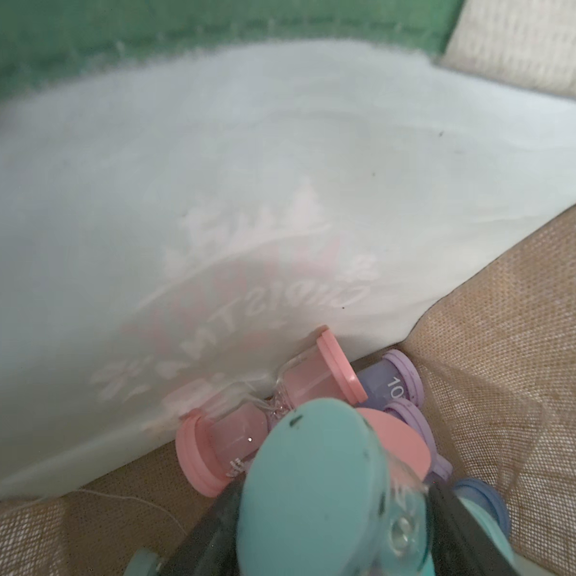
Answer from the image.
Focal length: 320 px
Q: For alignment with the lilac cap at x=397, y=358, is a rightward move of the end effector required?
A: yep
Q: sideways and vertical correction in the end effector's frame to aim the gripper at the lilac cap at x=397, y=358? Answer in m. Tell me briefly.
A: Move 0.056 m to the right and 0.041 m down.
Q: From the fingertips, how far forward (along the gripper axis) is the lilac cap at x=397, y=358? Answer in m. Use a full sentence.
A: Moving straight along its axis, the tool tip reaches the level of the lilac cap at x=397, y=358 after 0.116 m.
